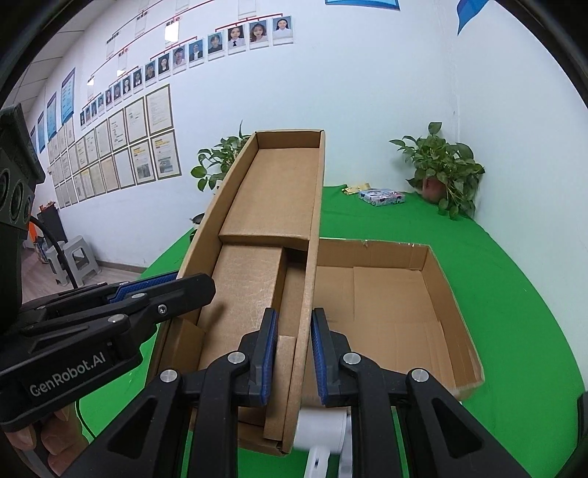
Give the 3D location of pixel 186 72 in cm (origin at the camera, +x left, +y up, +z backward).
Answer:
(67.7, 114.5, -97.5)

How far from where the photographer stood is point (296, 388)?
3.57 inches

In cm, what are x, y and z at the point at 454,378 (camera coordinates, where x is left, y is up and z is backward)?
(-29.9, -23.5, -28.4)

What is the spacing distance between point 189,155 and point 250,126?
1.610ft

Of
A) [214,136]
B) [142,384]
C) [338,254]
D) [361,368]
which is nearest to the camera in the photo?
[361,368]

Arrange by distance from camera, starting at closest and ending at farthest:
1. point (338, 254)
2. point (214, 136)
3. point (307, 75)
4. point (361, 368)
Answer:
point (361, 368), point (338, 254), point (307, 75), point (214, 136)

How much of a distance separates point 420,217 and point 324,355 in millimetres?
938

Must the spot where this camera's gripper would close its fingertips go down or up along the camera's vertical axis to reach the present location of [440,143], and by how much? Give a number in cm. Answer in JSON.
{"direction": "up", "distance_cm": 54.4}

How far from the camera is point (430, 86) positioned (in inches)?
29.11

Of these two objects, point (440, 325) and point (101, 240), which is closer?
point (440, 325)

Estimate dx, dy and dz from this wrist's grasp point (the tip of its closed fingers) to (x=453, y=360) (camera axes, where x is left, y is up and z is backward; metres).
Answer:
(-0.306, -0.171, -0.179)

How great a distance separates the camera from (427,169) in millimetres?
825

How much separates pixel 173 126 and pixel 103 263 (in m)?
2.306

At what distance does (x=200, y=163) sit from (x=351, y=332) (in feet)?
4.459

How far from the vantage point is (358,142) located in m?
1.035

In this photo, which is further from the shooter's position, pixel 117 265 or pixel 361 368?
pixel 117 265

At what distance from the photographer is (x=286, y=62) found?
2.849 feet

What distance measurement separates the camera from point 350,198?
1052mm

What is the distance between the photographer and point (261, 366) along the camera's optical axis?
7.2 centimetres

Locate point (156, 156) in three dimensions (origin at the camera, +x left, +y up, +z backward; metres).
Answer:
(1.023, 0.720, -1.369)

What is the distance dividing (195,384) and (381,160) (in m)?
1.227

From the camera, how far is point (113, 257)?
7.410ft

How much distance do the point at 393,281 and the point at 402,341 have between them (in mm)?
181

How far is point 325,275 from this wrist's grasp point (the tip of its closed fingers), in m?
0.454

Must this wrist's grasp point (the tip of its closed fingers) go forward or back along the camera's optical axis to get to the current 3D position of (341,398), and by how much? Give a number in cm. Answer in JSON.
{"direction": "back", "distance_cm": 6.7}

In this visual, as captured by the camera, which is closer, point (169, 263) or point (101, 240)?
point (169, 263)

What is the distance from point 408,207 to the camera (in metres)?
0.922
